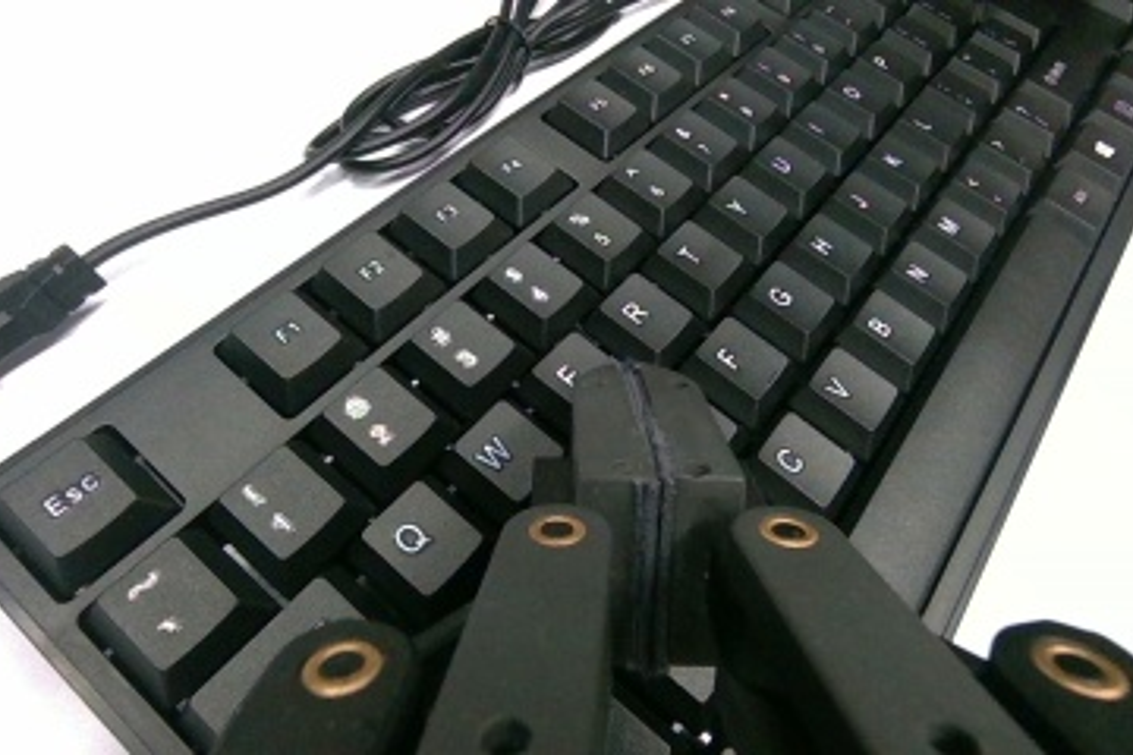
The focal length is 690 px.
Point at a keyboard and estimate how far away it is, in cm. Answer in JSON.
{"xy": [920, 162], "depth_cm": 16.2}
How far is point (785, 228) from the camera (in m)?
0.15
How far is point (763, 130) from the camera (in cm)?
16.2
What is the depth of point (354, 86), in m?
0.18
